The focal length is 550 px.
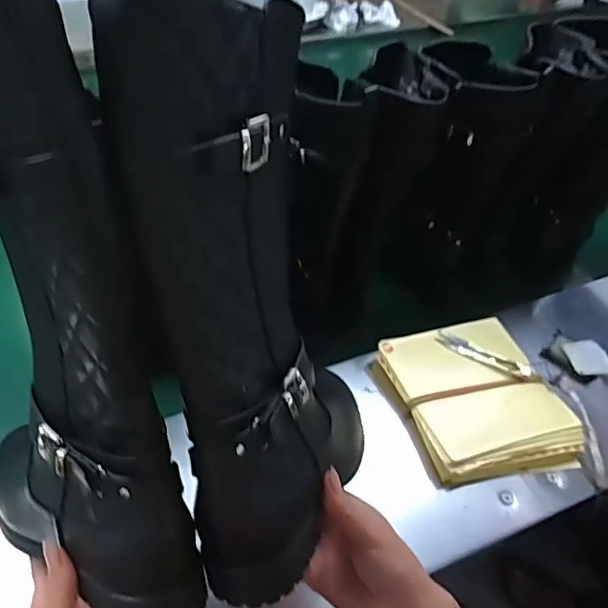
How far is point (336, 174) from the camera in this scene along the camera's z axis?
572 mm

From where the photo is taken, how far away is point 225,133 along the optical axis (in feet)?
0.848

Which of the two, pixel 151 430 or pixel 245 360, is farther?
pixel 245 360

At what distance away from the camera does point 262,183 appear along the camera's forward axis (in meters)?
0.312

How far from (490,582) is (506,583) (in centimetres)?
3.4

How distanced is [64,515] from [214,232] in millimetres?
191

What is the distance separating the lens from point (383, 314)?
78.8 cm

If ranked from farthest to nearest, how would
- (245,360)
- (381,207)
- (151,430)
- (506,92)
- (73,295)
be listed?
(381,207) > (506,92) > (245,360) > (151,430) > (73,295)

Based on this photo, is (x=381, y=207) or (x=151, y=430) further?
(x=381, y=207)

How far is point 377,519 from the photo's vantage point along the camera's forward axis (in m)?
0.388

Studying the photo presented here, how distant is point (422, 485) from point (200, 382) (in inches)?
15.44

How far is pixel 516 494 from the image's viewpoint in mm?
592

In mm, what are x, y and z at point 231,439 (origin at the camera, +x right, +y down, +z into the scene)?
(-41, 75, 293)

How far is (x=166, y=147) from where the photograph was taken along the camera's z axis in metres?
0.240

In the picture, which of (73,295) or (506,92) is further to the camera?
(506,92)

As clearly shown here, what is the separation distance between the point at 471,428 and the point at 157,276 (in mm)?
461

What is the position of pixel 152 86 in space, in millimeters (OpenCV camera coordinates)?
(-64, -90, 227)

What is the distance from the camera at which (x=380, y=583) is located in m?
0.368

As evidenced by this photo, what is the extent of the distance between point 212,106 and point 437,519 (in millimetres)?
472

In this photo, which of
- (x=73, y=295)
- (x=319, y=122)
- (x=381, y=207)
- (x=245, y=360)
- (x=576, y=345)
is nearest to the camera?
(x=73, y=295)

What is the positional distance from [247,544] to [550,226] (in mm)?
691

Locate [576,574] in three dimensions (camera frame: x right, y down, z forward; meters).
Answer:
(0.574, 0.592, 1.253)

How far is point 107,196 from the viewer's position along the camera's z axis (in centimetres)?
22.5
